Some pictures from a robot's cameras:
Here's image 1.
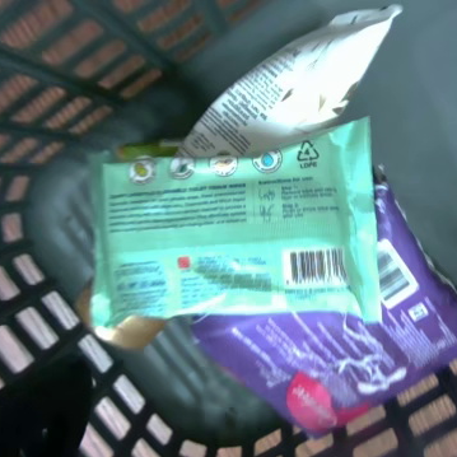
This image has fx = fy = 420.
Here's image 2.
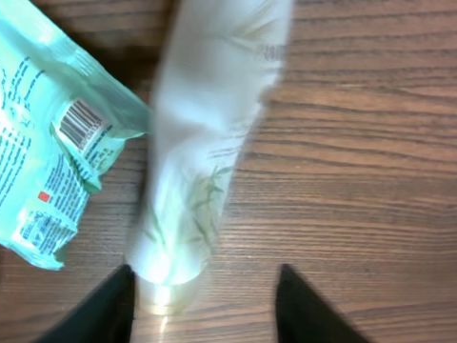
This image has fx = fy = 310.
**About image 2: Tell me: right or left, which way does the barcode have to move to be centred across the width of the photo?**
Right

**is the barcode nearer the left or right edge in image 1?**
Right

